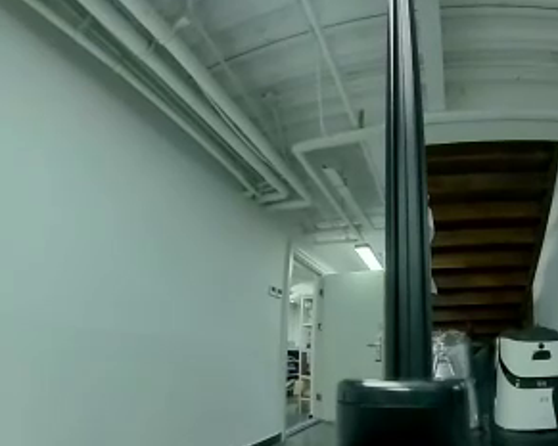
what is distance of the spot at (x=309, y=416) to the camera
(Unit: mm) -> I'd estimate 3002 mm.
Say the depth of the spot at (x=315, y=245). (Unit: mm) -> Estimated at 3602 mm.
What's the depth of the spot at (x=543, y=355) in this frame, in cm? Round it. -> I'd estimate 133 cm.
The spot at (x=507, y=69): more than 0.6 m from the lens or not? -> yes
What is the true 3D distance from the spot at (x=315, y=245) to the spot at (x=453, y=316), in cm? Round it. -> Straight line: 186 cm.
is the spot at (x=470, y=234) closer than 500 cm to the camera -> yes
